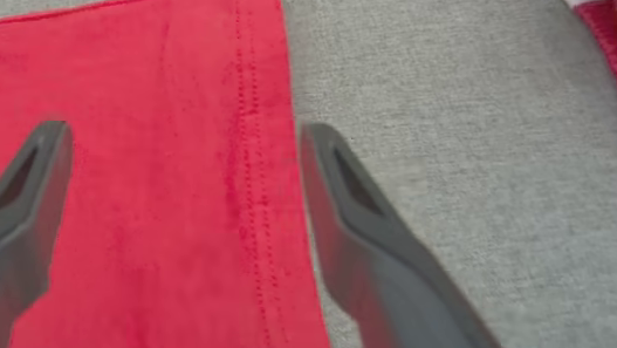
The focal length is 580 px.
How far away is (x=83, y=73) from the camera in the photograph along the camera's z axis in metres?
0.217

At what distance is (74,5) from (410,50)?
14.3cm

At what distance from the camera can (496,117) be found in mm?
215

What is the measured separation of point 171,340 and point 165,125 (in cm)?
7.3

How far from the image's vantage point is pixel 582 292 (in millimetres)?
189

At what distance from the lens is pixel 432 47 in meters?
0.229

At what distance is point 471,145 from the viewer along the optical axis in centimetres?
20.9

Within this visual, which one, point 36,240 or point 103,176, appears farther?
point 103,176

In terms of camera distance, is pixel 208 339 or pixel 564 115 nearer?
pixel 208 339

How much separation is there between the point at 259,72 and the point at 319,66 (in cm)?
2.8

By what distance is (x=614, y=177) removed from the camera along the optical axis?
206 mm

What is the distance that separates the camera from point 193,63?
20.8cm

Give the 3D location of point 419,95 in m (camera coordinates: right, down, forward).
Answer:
(0.039, -0.028, 0.218)

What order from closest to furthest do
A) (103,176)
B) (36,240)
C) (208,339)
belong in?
(36,240) → (208,339) → (103,176)

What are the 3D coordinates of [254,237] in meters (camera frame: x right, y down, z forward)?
(-0.016, 0.019, 0.181)

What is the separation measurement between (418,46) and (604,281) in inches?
3.75

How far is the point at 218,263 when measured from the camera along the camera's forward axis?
178mm

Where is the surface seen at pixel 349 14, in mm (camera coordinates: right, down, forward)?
(17, -64, 237)

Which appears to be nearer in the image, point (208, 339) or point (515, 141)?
point (208, 339)

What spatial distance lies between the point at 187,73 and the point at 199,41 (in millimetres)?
14

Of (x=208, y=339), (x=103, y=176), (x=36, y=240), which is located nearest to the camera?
(x=36, y=240)

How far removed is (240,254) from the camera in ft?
0.586

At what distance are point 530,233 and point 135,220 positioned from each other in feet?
0.395
